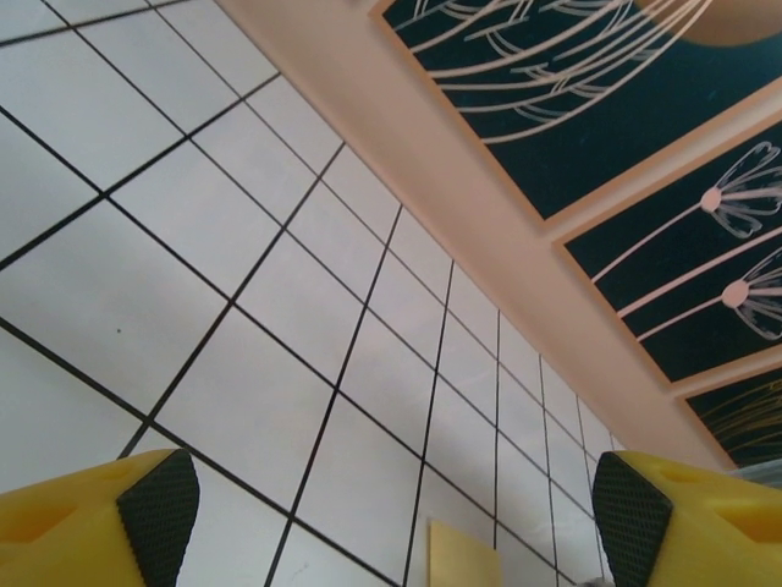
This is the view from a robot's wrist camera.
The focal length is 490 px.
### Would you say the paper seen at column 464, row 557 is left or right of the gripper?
Right.

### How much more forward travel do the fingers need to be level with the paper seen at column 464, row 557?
0.177 metres.

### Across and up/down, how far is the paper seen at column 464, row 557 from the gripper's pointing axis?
0.057 metres to the right, 0.277 metres down.

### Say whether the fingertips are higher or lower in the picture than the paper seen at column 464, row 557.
Higher.

